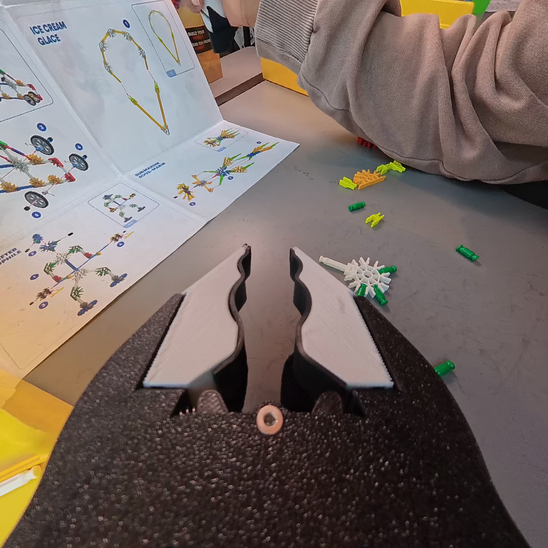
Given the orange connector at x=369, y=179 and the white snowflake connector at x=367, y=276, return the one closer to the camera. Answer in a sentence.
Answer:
Of the orange connector at x=369, y=179 and the white snowflake connector at x=367, y=276, the shallower in depth is the white snowflake connector.
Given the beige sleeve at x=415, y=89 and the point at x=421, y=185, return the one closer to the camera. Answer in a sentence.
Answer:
Of the beige sleeve at x=415, y=89 and the point at x=421, y=185, the shallower in depth is the beige sleeve at x=415, y=89.
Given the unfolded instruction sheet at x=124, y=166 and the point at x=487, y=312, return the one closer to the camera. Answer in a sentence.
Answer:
Of the unfolded instruction sheet at x=124, y=166 and the point at x=487, y=312, the shallower in depth is the point at x=487, y=312.
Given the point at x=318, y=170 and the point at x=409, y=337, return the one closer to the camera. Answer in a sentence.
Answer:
Of the point at x=318, y=170 and the point at x=409, y=337, the shallower in depth is the point at x=409, y=337.
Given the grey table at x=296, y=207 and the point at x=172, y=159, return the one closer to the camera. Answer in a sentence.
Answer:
Of the grey table at x=296, y=207 and the point at x=172, y=159, the shallower in depth is the grey table at x=296, y=207.
